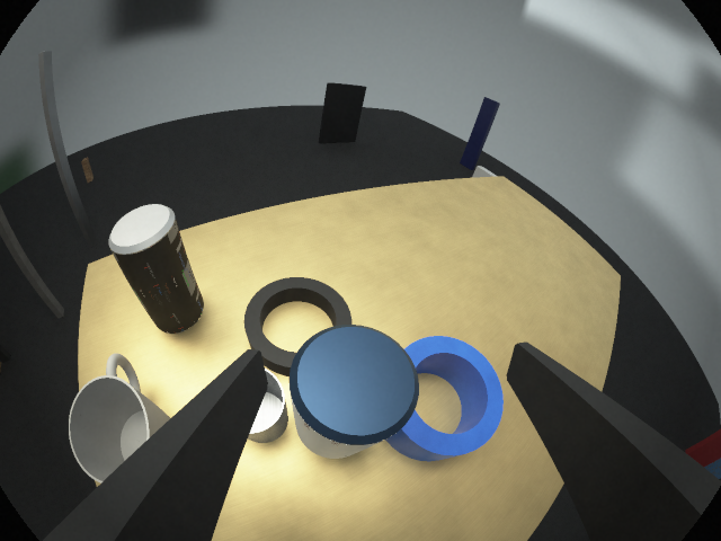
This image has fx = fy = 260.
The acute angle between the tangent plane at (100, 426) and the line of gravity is 4°.
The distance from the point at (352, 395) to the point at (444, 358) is 0.148 meters.
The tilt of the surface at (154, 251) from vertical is 0°.
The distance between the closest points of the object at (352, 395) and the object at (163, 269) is 0.140 meters.
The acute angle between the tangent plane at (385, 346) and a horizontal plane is 1°.
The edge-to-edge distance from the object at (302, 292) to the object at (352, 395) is 0.017 meters.
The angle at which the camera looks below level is 44°.
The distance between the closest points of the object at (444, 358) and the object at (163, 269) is 0.199 meters.
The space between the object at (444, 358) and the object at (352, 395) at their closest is 0.006 meters.
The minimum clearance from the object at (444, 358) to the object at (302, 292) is 0.046 meters.
